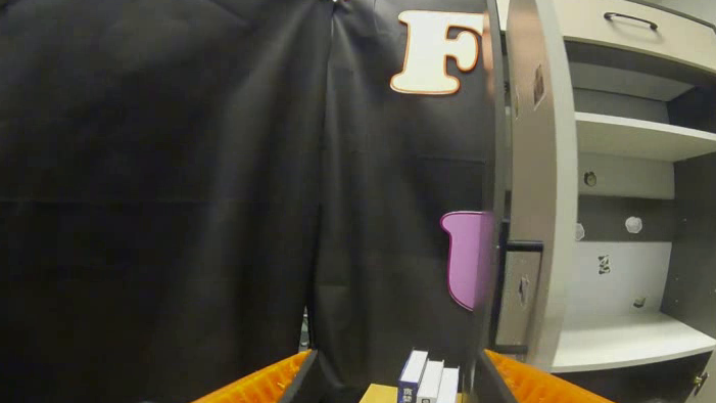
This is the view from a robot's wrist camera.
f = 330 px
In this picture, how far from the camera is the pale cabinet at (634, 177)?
21.8 inches.

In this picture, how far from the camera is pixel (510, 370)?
4.4 inches.

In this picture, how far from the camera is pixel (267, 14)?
23.2 inches.

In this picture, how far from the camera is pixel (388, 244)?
32.4 inches.

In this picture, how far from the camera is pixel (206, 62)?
18.4 inches.

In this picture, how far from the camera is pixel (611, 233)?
22.3 inches.

